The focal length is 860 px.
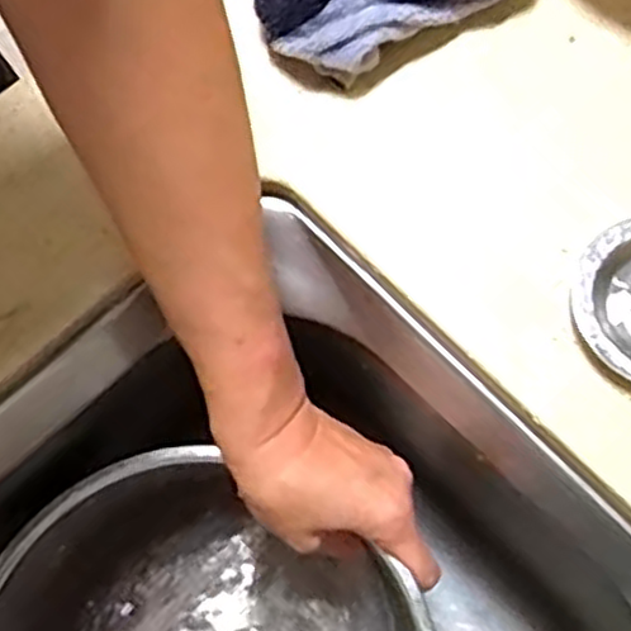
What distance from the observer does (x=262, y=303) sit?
15.12 inches

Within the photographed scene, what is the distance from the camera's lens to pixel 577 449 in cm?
38.6

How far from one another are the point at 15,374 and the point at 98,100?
0.152 m

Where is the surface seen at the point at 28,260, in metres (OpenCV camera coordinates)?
(-0.143, -0.027, 0.435)

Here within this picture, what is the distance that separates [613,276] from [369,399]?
0.165 meters

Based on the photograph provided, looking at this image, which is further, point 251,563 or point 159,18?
point 251,563

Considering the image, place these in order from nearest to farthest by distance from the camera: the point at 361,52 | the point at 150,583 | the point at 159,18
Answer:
the point at 159,18 → the point at 361,52 → the point at 150,583

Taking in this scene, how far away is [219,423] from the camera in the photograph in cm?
40.8

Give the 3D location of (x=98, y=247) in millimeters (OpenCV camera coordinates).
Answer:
(-109, -34, 438)

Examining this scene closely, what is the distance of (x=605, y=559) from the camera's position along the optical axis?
40.4cm

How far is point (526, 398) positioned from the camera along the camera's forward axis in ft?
1.295

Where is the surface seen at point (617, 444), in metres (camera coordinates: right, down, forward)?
(0.136, 0.058, 0.383)

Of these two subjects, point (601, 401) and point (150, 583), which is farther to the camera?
point (150, 583)

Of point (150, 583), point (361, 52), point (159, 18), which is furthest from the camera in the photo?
point (150, 583)

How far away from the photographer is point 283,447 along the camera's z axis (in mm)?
408

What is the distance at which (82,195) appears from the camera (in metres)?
0.448

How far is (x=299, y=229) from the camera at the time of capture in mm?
454

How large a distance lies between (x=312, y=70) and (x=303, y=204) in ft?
0.249

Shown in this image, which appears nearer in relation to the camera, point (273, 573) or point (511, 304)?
point (511, 304)

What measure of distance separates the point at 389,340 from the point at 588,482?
11.8 cm

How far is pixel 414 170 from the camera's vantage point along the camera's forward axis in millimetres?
445

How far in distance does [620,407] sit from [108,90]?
26.0 centimetres

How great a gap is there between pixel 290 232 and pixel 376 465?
0.129 metres
